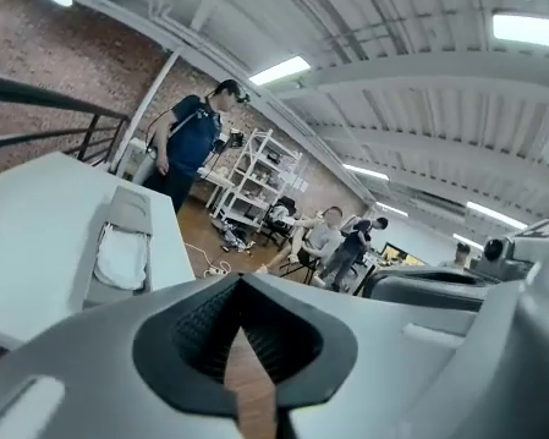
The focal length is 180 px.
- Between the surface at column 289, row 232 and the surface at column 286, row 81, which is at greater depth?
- The surface at column 289, row 232, I'd say.
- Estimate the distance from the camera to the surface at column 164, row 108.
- It's roughly 2.38 metres from the lens.
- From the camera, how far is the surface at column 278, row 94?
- About 2.92 metres from the camera.
